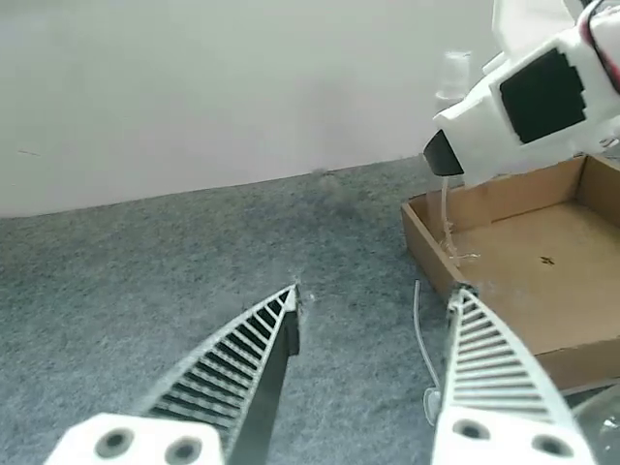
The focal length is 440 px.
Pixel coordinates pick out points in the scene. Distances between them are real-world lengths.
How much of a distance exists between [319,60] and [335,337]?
0.26 meters

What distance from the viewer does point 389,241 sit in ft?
1.19

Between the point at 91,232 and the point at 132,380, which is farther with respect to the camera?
the point at 91,232

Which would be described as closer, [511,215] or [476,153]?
[476,153]

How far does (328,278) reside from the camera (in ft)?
1.12

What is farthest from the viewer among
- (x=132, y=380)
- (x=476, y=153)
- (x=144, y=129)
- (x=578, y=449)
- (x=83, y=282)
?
(x=144, y=129)

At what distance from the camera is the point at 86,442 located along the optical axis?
0.07m

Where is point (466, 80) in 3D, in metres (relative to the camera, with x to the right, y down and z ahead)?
(0.094, -0.090, 0.261)

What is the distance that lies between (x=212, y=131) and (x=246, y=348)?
387 mm

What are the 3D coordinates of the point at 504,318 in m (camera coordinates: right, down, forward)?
(0.124, 0.054, 0.279)

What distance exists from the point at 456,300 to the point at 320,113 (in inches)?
14.03

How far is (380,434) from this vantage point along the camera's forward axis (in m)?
0.23

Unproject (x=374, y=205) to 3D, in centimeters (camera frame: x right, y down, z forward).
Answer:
(6.1, -2.5, 41.0)

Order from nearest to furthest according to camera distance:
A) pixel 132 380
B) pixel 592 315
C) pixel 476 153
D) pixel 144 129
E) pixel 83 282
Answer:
pixel 476 153, pixel 592 315, pixel 132 380, pixel 83 282, pixel 144 129

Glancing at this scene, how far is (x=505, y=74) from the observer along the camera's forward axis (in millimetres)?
171

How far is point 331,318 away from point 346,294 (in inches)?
0.99

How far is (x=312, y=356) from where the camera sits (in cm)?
28.5

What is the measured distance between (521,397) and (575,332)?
0.22 m

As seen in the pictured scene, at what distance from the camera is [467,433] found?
75mm

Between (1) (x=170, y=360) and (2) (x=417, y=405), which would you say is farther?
(1) (x=170, y=360)

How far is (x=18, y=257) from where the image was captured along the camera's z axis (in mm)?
458

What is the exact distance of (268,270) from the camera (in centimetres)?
36.2

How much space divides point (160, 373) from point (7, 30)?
349 millimetres
